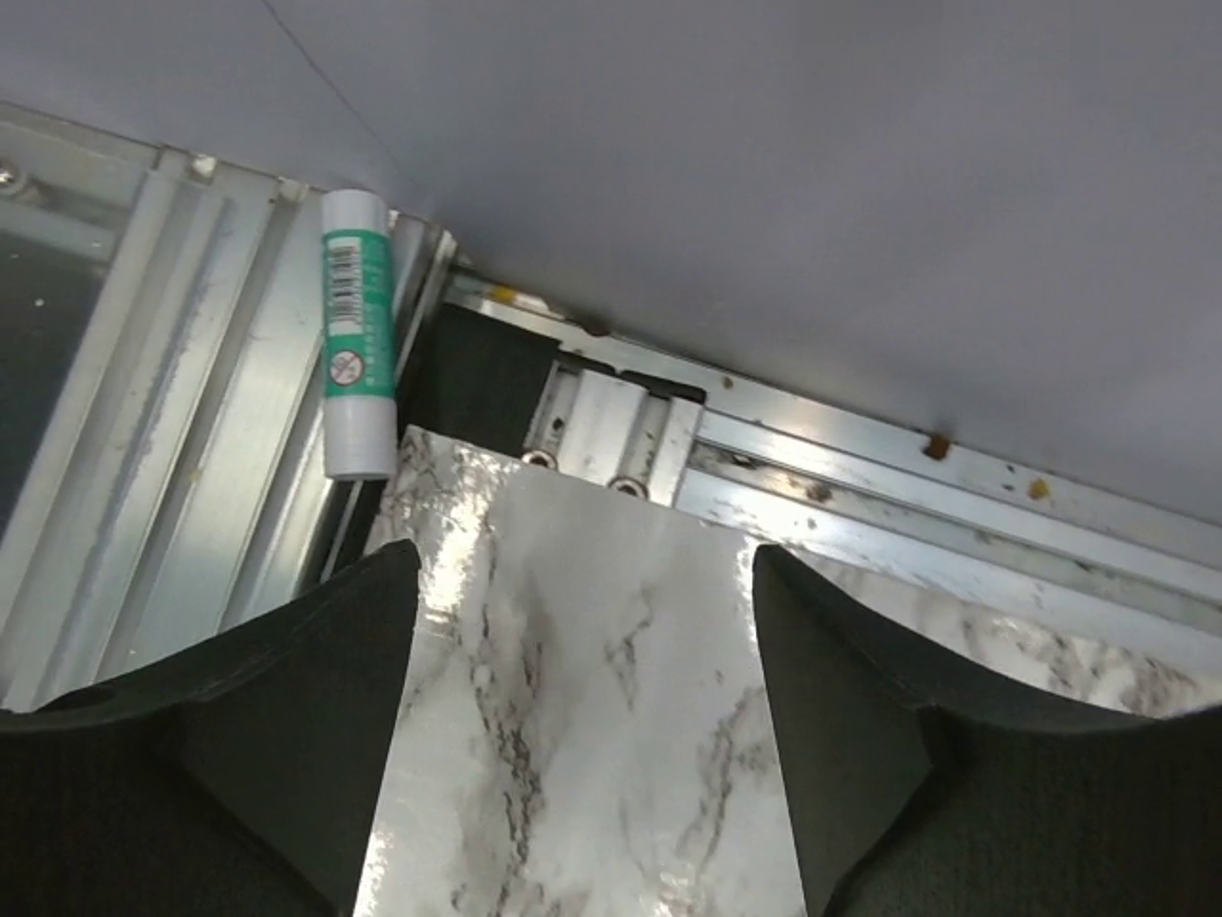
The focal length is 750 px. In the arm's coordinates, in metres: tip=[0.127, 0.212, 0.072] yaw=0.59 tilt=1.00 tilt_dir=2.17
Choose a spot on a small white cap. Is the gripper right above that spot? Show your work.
Small white cap: at (358, 421)
Spot straight below the gripper: (595, 562)
Error right in the image ≈ -0.064 m
Error up in the image ≈ 0.038 m
Image right, in the arm's axes = (cos(yaw), sin(yaw)) = (cos(0.59), sin(0.59)) = (0.831, 0.556)
Image up, in the arm's axes = (-sin(yaw), cos(yaw)) = (-0.556, 0.831)
Move = error right · image right + error up · image up = -0.064 · (0.831, 0.556) + 0.038 · (-0.556, 0.831) = (-0.074, -0.004) m
Goal = tip + move = (0.127, 0.212) + (-0.074, -0.004) = (0.053, 0.208) m
Distance to move = √((-0.074)² + (-0.004)²) = 0.074 m
Lined up (within 0.02 m)? 0.074 ≥ 0.02, so no
